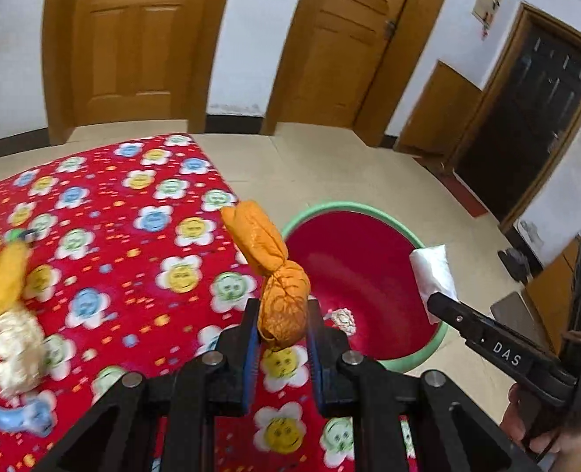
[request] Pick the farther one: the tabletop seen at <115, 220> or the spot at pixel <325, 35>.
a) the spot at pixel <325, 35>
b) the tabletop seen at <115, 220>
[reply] a)
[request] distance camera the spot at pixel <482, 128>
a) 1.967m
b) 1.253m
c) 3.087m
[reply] a)
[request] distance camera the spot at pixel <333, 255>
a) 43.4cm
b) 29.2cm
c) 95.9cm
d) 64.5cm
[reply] a)
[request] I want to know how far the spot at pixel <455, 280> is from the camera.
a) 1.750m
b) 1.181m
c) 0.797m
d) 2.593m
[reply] b)
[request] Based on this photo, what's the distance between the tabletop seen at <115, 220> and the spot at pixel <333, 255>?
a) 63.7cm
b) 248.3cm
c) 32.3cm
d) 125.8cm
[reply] c)
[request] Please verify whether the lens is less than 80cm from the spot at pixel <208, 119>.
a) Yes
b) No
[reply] b)
